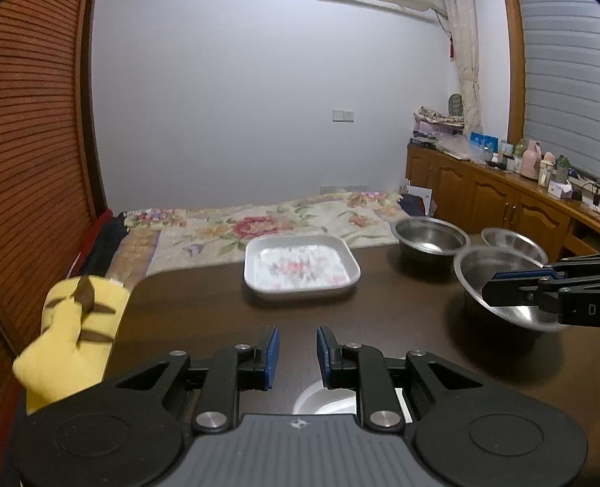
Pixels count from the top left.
Operator: Checking: how far is the spot at pixel x=310, y=345 from my camera right now (metres)? No need to be exact. Answer in JSON.
Robot: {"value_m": 0.3}
Operator: What's the camera's distance to the spot at pixel x=434, y=56 (metres)? No need to be exact. Answer in JSON.
Robot: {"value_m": 1.9}
Operator: From where the camera is, is the spot at pixel x=279, y=61 the more distant one compared to the spot at pixel x=454, y=325? Answer in JSON.
Robot: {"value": true}
Operator: Estimate how far from the lens the spot at pixel x=65, y=237 is. Use metres. No need to be exact. Answer in JSON.
Robot: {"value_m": 0.8}
Operator: From where this photo was taken, how far away is the spot at pixel x=137, y=161 (metres)? No need to be exact. Answer in JSON.
Robot: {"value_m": 1.9}
Operator: Where along the depth axis is the spot at pixel x=444, y=205, counting from the camera (metres)? No need to be exact. Answer in JSON.
Robot: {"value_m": 1.9}
